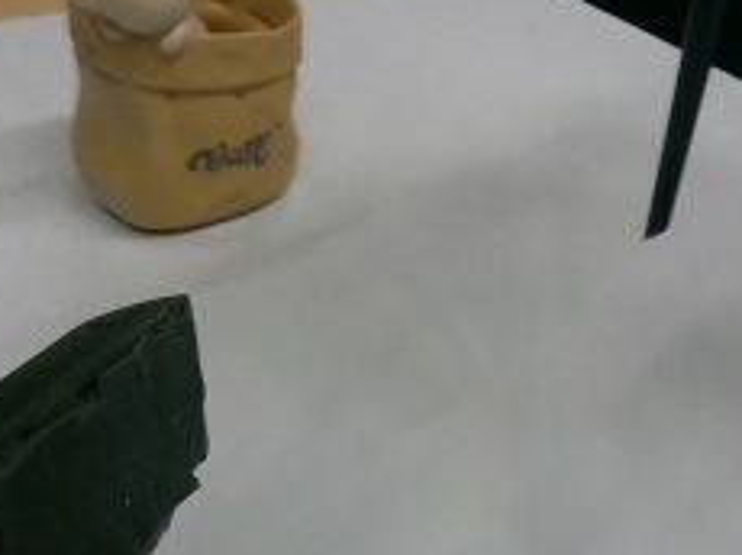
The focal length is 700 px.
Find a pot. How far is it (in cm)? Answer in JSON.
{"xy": [185, 91], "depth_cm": 23.0}
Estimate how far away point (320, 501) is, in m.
0.20
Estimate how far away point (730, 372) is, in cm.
28.0
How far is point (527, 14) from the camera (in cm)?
52.3
